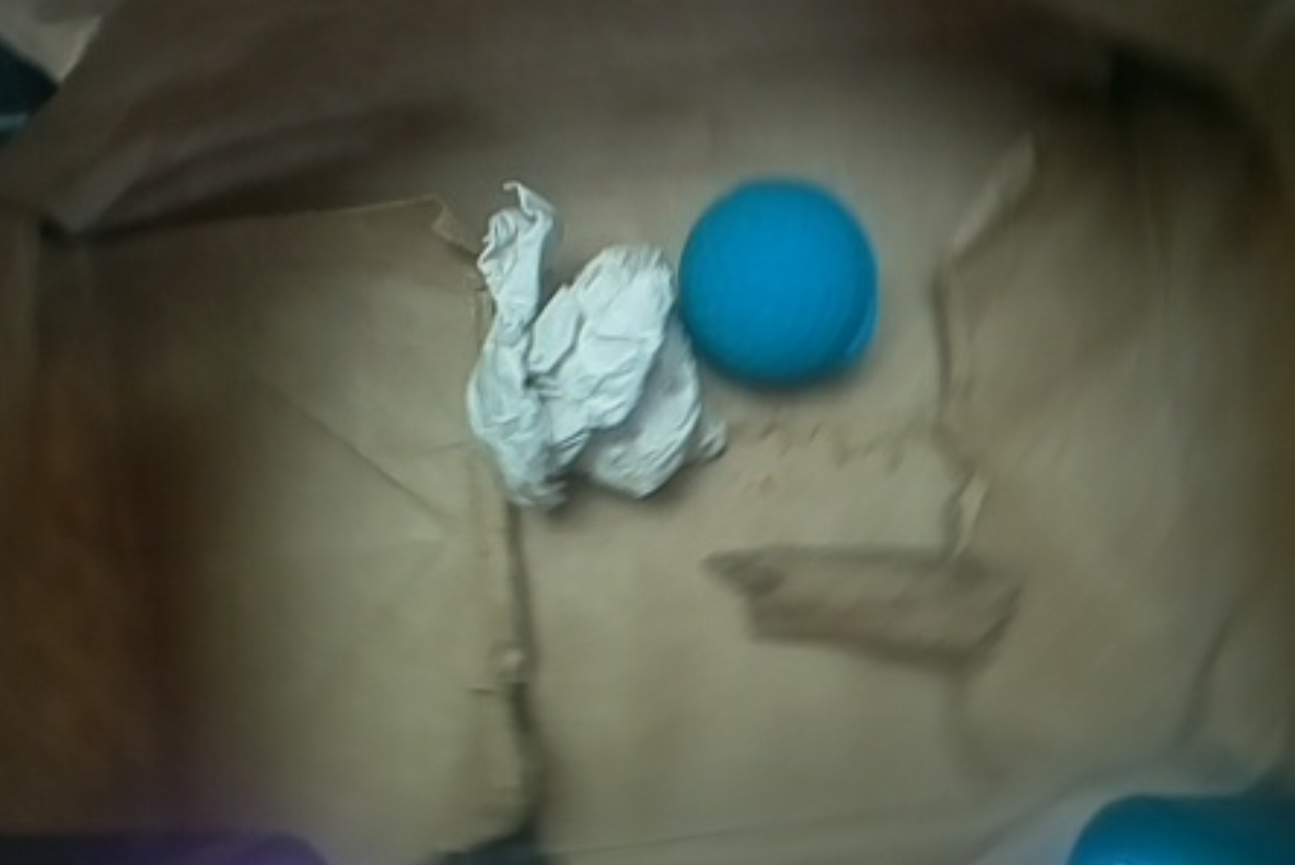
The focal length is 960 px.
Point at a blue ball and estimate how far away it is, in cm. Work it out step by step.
Location: (778, 281)
Endpoints: (778, 179), (778, 385)
Apparent size = 385 − 179 = 206 px
Physical size ≈ 4.0 cm
Depth = focal length × physical size ÷ apparent size = 960 × 4.0 ÷ 206 = 18.6 cm
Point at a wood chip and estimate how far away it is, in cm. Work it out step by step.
Location: (868, 598)
Endpoints: (748, 600), (1009, 608)
Apparent size = √((1009 − 748)² + (608 − 600)²) = 261 px
Physical size ≈ 5.6 cm
Depth = focal length × physical size ÷ apparent size = 960 × 5.6 ÷ 261 = 20.6 cm
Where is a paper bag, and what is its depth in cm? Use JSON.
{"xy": [48, 569], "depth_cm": 20.4}
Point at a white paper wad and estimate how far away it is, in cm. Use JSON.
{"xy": [571, 380], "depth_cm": 17.3}
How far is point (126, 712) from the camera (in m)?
0.22
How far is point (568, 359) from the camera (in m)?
0.17
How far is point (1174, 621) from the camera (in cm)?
22.2
